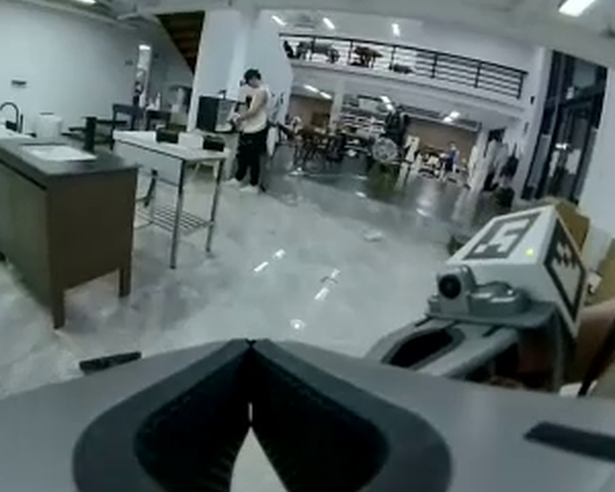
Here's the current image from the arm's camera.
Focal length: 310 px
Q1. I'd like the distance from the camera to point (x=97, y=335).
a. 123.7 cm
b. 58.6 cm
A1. a. 123.7 cm

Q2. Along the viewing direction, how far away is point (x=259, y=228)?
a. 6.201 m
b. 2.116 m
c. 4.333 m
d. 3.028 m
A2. d. 3.028 m

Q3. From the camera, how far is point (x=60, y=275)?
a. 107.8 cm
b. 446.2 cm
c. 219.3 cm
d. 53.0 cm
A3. a. 107.8 cm

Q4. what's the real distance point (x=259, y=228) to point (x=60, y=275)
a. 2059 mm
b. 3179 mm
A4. a. 2059 mm

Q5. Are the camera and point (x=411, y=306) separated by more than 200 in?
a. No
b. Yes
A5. a. No

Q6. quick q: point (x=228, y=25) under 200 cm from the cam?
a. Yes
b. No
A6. b. No

